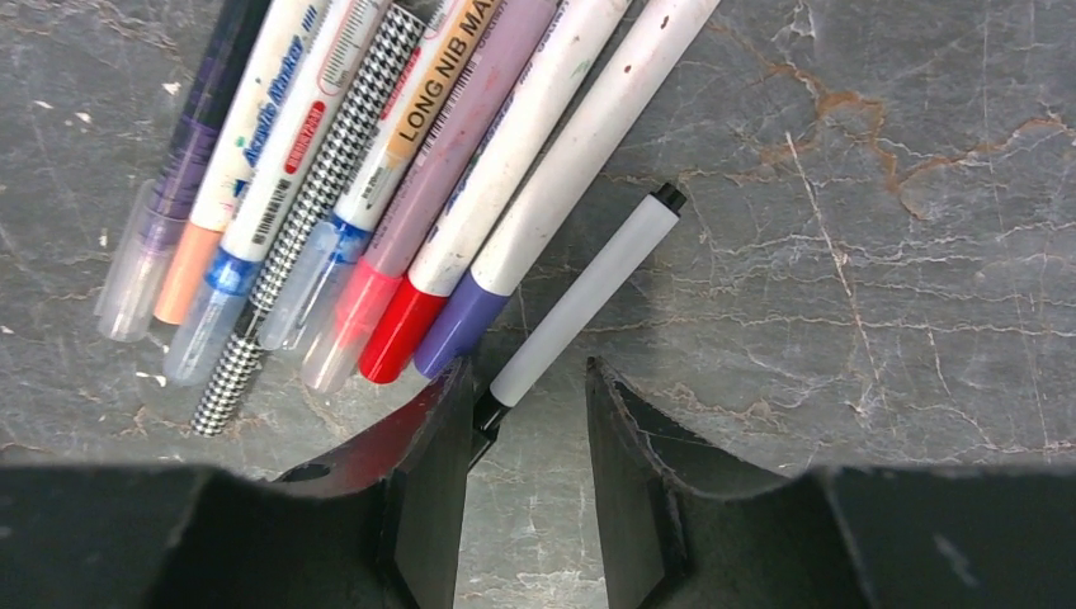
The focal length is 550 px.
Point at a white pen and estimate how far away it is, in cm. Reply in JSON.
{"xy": [487, 286], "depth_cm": 14.1}
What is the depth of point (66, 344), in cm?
16.2
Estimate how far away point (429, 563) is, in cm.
8.3
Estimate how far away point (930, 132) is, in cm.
13.3
